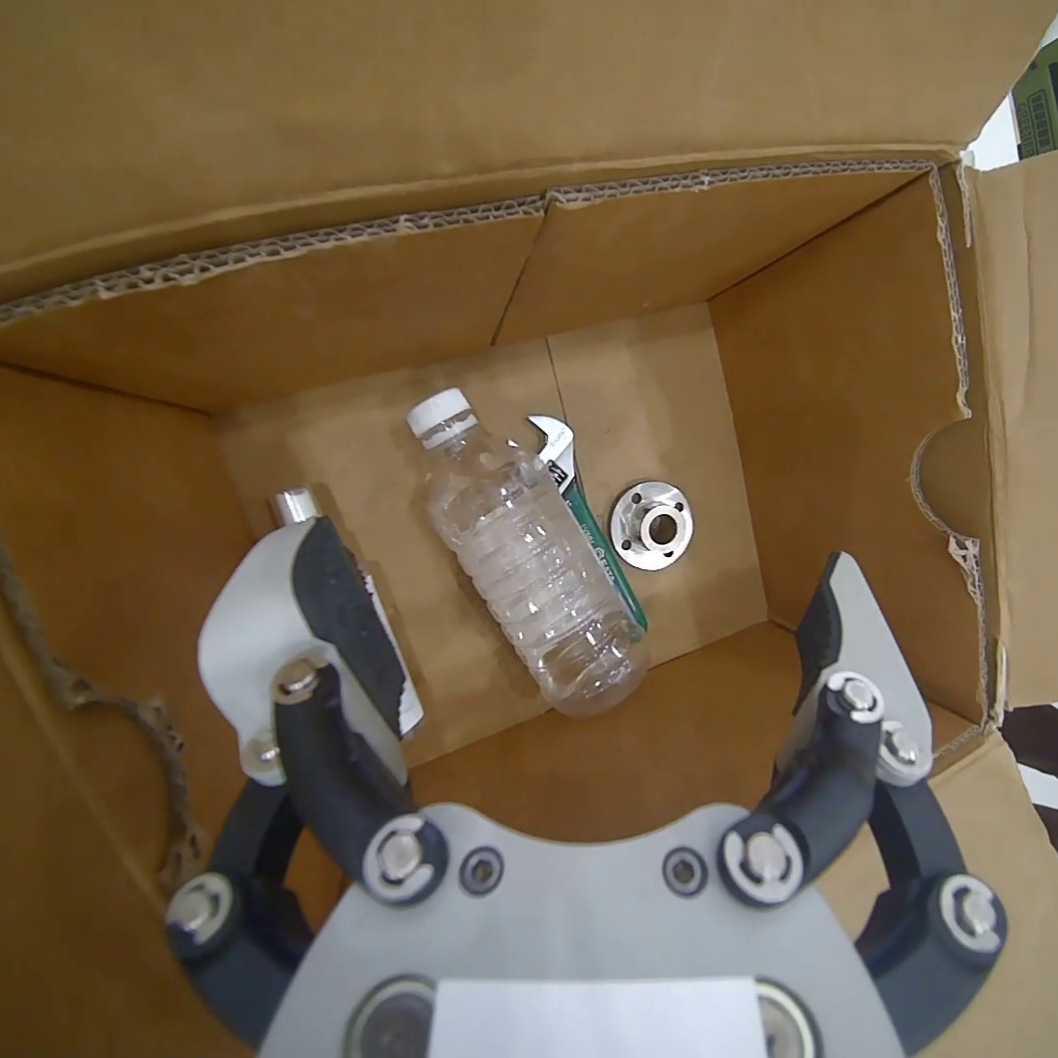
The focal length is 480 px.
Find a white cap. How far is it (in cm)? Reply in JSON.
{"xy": [443, 406], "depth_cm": 23.0}
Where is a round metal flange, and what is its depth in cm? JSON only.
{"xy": [652, 523], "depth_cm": 29.0}
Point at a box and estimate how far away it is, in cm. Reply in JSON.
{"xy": [710, 236], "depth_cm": 18.0}
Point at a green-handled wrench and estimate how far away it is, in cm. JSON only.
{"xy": [559, 439], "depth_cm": 26.9}
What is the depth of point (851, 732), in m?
0.075
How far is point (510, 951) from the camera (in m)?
0.051
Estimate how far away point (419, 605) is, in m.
0.262
